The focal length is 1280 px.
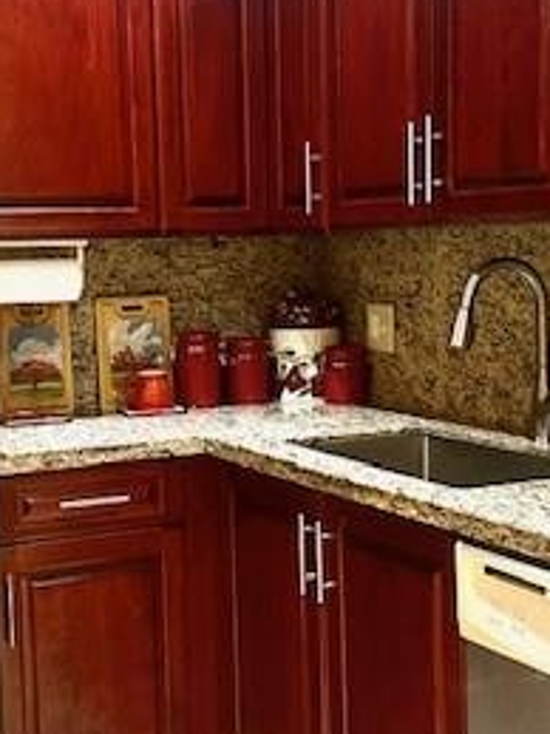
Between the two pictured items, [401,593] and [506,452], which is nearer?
[401,593]

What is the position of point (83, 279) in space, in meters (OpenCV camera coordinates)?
(-0.49, -0.23, 3.28)

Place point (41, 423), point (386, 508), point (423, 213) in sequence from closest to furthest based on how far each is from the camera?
point (386, 508) → point (423, 213) → point (41, 423)

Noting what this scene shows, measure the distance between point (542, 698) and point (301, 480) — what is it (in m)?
0.75

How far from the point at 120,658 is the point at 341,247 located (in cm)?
129

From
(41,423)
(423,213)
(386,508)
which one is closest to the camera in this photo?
(386,508)

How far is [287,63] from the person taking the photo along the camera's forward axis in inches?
125

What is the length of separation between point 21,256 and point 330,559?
1.15 metres

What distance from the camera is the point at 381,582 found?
2.35m

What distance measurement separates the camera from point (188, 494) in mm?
2919

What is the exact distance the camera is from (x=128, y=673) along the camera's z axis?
9.51 ft

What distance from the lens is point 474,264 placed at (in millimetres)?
2988

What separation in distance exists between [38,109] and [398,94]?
2.79 ft

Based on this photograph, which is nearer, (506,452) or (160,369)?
(506,452)

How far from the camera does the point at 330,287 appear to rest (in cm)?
359

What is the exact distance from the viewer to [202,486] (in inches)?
115

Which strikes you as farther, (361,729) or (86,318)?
(86,318)

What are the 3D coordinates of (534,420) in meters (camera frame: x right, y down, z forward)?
(0.56, 0.12, 2.73)

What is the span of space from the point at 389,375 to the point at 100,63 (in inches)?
42.4

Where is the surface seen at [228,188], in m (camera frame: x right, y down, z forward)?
(-0.12, -0.45, 3.22)

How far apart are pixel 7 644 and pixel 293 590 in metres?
0.64

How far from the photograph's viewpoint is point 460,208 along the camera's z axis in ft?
8.42

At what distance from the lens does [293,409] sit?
328 centimetres
